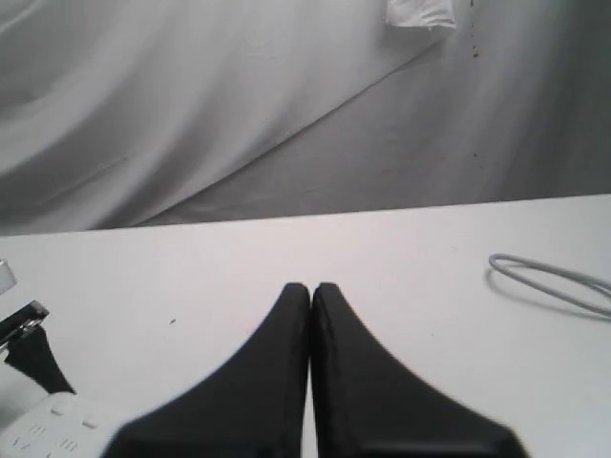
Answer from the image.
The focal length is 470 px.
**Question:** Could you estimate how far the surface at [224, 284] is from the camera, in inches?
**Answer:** 23.5 in.

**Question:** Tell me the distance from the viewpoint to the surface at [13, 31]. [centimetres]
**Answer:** 117.1 cm.

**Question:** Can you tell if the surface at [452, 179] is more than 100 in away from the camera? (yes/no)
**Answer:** No.

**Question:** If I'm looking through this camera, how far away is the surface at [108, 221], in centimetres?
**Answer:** 136.4 cm.

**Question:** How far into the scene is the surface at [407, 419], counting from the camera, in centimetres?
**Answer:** 5.9 cm.

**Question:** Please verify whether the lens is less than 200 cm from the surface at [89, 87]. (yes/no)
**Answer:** Yes.

